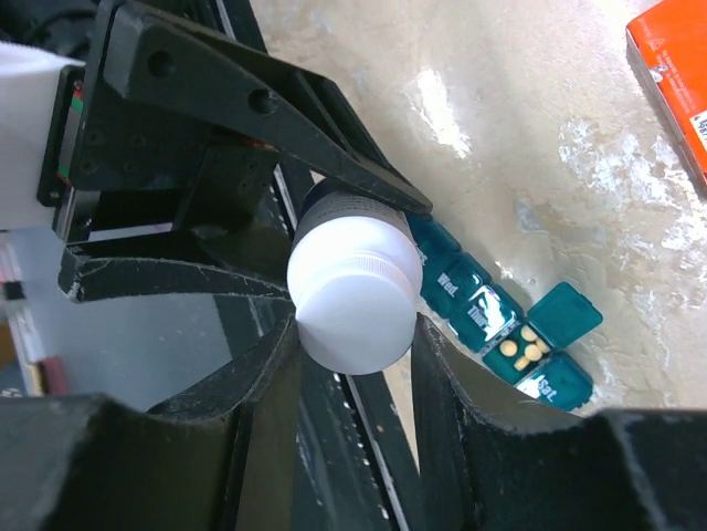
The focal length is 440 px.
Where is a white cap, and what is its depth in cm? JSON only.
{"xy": [355, 270], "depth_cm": 13.0}
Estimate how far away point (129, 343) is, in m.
0.504
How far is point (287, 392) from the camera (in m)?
0.111
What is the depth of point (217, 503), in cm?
6.5
